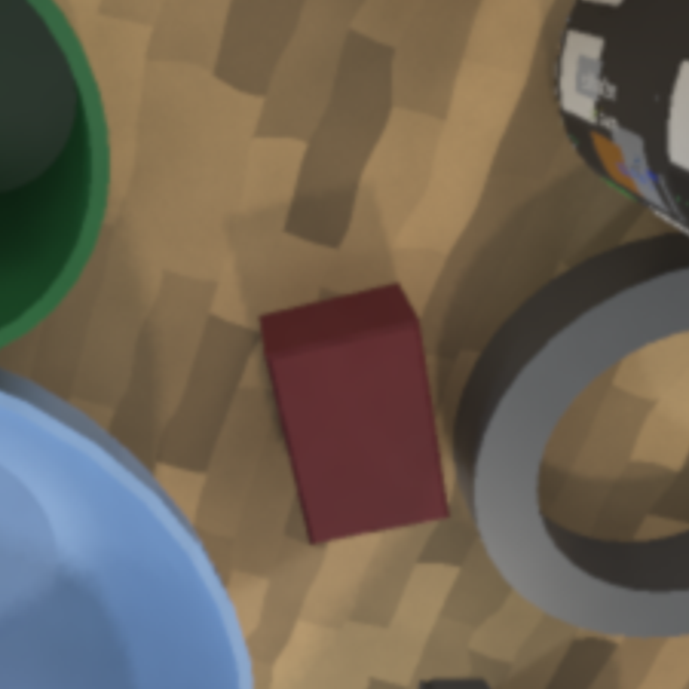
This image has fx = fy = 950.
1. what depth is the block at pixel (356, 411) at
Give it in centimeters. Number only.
23.0
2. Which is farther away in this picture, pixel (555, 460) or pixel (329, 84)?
pixel (555, 460)
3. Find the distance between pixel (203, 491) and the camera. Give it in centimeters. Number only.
26.6
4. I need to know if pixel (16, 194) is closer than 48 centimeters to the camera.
Yes
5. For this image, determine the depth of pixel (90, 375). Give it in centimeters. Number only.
24.8
